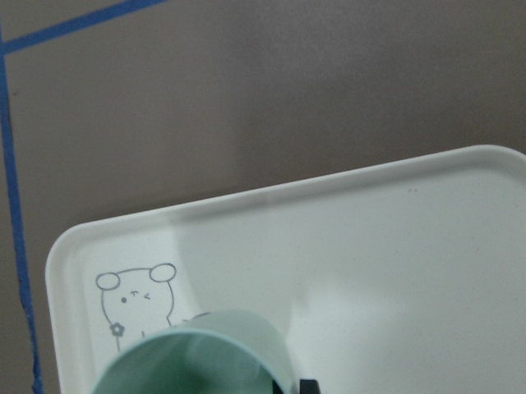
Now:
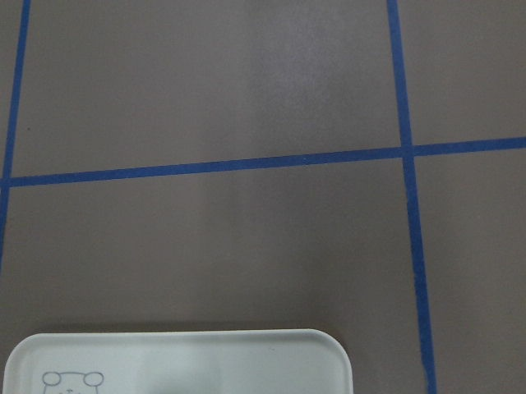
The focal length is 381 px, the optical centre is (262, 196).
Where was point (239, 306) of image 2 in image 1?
[350, 140]
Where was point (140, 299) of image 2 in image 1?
[205, 158]
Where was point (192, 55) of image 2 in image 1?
out of view
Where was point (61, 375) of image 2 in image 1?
[119, 275]
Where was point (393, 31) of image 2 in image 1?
out of view
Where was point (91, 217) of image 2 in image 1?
[116, 63]
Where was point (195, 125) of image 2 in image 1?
out of view
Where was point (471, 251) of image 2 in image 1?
out of view
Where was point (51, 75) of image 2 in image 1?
out of view
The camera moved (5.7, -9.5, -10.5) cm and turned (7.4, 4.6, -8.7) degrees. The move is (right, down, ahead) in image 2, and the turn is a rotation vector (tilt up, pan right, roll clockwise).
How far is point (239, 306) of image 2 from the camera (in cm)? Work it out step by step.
Match in image 1: (350, 140)
Lens distortion: small
Without the rotation = (350, 140) rotated by (-7.4, -4.6, 8.7) degrees = (321, 201)
Shift in y = 201 - 306 = -105 px
Pixels from centre = 201 - 196 = 5 px
Depth = (focal length · move down - pixels from centre · move ahead) / shift = (381 · (-9.5) - 5 · (-10.5)) / (-105) = (-3619.5 - (-52.5)) / (-105) = -3567 / (-105) = 34.0 cm
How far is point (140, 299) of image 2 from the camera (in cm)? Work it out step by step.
Match in image 1: (205, 158)
Lens distortion: small
Without the rotation = (205, 158) rotated by (-7.4, -4.6, 8.7) degrees = (177, 196)
Shift in y = 196 - 299 = -103 px
Pixels from centre = 196 - 196 = 0 px
Depth = (focal length · move down - pixels from centre · move ahead) / shift = (381 · (-9.5) - 0 · (-10.5)) / (-103) = (-3619.5 - 0) / (-103) = -3619.5 / (-103) = 35.1 cm
